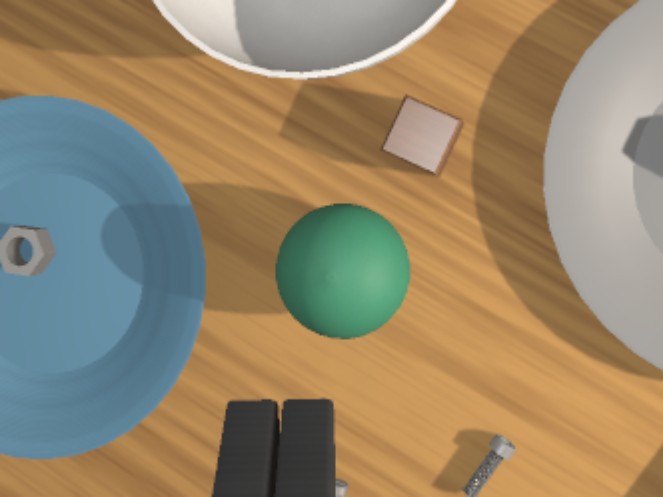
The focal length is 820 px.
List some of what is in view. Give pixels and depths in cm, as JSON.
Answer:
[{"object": "bolt", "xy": [490, 466], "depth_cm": 42.9}, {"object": "ball", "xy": [342, 270], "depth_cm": 37.9}, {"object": "block", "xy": [422, 136], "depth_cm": 40.3}]

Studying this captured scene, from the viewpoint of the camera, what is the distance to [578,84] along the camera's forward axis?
39.8 cm

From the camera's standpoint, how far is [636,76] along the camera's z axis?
400 millimetres

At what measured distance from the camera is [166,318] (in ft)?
1.49

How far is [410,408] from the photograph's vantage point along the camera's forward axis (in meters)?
0.45

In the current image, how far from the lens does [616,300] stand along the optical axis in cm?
40.5

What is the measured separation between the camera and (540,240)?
1.396 ft

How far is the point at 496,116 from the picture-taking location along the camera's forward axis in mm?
425

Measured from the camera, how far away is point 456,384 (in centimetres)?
43.9
